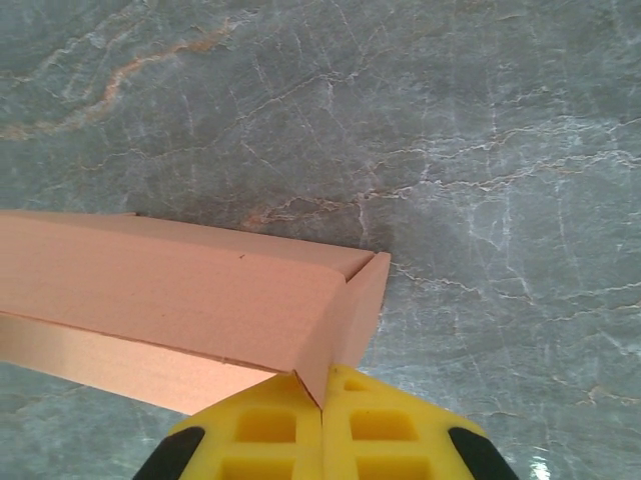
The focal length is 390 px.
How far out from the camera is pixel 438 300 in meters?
0.20

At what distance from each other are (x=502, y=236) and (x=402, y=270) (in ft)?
0.17

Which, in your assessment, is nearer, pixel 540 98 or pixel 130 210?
pixel 540 98

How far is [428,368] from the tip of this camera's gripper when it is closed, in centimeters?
13.1

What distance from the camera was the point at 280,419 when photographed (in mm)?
72

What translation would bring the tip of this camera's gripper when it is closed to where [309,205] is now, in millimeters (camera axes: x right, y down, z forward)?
(-8, -52, 115)

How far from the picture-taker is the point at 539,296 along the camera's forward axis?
0.19m

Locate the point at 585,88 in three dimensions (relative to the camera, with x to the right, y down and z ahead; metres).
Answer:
(0.116, -0.066, 0.173)

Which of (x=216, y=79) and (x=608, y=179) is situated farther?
(x=216, y=79)

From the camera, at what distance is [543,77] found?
176 mm

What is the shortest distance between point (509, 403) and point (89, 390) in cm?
26.0

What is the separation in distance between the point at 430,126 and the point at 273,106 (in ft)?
0.26

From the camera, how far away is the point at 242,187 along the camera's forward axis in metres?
0.21

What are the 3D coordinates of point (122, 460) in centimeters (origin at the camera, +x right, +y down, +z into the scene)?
(-13.7, 15.2, 26.2)

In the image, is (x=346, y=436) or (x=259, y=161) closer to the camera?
(x=346, y=436)

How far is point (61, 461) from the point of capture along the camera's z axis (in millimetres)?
275

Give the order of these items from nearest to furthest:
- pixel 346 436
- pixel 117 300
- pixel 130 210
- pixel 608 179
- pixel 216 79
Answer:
pixel 346 436 → pixel 117 300 → pixel 608 179 → pixel 216 79 → pixel 130 210

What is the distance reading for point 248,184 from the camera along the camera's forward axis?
0.21 m

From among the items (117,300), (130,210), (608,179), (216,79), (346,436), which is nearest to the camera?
(346,436)

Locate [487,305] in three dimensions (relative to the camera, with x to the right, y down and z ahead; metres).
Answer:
(0.082, 0.035, 0.196)

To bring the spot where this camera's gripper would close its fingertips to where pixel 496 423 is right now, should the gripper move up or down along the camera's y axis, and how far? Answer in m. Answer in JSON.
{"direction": "down", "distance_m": 0.063}

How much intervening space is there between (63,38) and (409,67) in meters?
0.20

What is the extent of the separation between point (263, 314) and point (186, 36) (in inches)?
7.43

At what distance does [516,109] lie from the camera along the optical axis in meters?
0.18

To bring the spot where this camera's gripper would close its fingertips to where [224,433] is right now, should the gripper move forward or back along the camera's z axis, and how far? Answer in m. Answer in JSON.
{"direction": "back", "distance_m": 0.031}

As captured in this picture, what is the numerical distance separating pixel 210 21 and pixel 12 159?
0.518ft

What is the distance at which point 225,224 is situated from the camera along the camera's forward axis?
0.726ft
